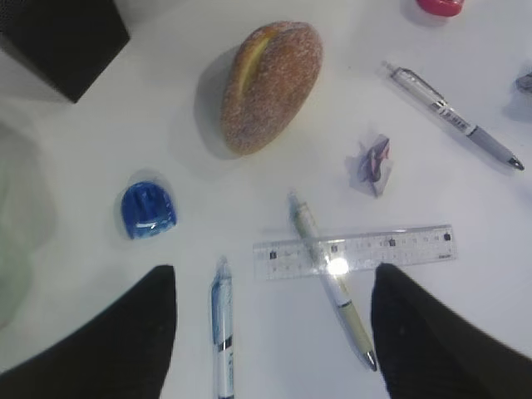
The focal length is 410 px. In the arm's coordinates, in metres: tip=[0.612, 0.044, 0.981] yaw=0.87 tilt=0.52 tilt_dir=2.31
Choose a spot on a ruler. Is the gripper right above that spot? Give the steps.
Ruler: at (403, 247)
Going straight down, the gripper lands at: (250, 262)
Error right in the picture: about 0.125 m
Error up in the picture: about 0.014 m
Picture right, in the arm's axes = (cos(yaw), sin(yaw)) = (cos(0.87), sin(0.87)) = (0.645, 0.764)
Picture up, in the arm's axes = (-sin(yaw), cos(yaw)) = (-0.764, 0.645)
Move = error right * picture right + error up * picture up = 0.125 * (0.645, 0.764) + 0.014 * (-0.764, 0.645) = (0.070, 0.105) m
New position = tip + move = (0.612, 0.044) + (0.070, 0.105) = (0.682, 0.149) m
Length of the move = sqrt(0.070^2 + 0.105^2) = 0.126 m
Lined up (within 0.02 m)? 0.126 >= 0.02, so no
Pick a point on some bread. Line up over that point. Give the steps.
Bread: at (278, 61)
Going straight down, the gripper lands at: (250, 262)
Error right in the picture: about 0.015 m
Error up in the picture: about 0.141 m
Picture right, in the arm's axes = (cos(yaw), sin(yaw)) = (cos(0.87), sin(0.87)) = (0.645, 0.764)
Picture up, in the arm's axes = (-sin(yaw), cos(yaw)) = (-0.764, 0.645)
Move = error right * picture right + error up * picture up = 0.015 * (0.645, 0.764) + 0.141 * (-0.764, 0.645) = (-0.098, 0.102) m
New position = tip + move = (0.612, 0.044) + (-0.098, 0.102) = (0.514, 0.146) m
Length of the move = sqrt((-0.098)^2 + 0.102^2) = 0.141 m
Lined up before the move (within 0.02 m)? 0.141 >= 0.02, so no
